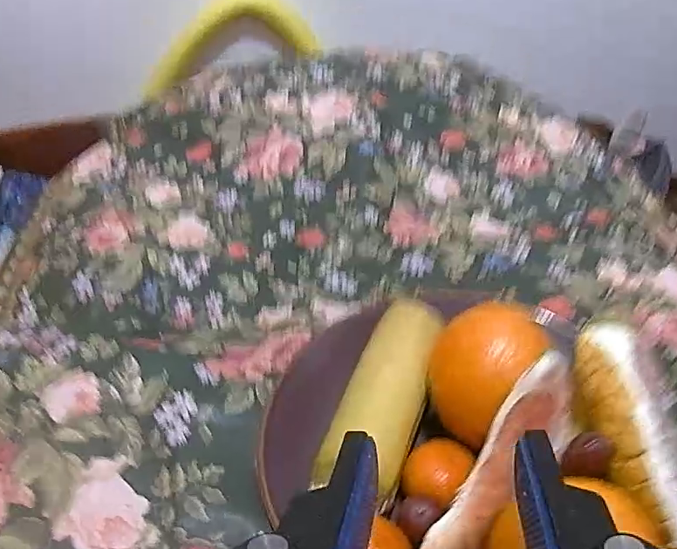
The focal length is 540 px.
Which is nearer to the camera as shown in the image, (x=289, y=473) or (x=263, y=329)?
(x=289, y=473)

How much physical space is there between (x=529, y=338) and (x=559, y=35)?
1.48 m

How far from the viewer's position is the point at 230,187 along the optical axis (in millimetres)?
484

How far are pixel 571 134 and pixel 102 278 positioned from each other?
20.42 inches

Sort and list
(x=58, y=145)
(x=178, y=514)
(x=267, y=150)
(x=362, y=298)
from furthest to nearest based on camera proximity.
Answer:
(x=58, y=145), (x=267, y=150), (x=362, y=298), (x=178, y=514)

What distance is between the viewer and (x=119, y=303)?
1.200ft

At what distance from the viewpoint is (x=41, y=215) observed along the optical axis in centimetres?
48.7

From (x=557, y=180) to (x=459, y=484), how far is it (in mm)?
399

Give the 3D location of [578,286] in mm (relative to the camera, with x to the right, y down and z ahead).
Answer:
(177, 7, 369)

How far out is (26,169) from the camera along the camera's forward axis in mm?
776

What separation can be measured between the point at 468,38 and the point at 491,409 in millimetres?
1399

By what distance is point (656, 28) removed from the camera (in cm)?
135.0

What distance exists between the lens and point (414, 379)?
23.1 centimetres

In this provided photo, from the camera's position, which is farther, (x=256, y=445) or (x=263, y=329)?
(x=263, y=329)

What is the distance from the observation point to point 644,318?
322mm

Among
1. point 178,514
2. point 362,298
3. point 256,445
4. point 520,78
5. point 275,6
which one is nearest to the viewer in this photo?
point 178,514

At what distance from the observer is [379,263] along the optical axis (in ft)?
1.38

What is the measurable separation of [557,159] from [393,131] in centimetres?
18.2

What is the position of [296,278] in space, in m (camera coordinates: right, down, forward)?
(-0.032, 0.003, 0.408)

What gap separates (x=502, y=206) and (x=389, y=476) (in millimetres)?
346

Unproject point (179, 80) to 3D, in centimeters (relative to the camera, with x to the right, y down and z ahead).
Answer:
(-44.0, -51.1, 132.3)

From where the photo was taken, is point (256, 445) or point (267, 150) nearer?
point (256, 445)

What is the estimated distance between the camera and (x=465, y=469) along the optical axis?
0.20 meters
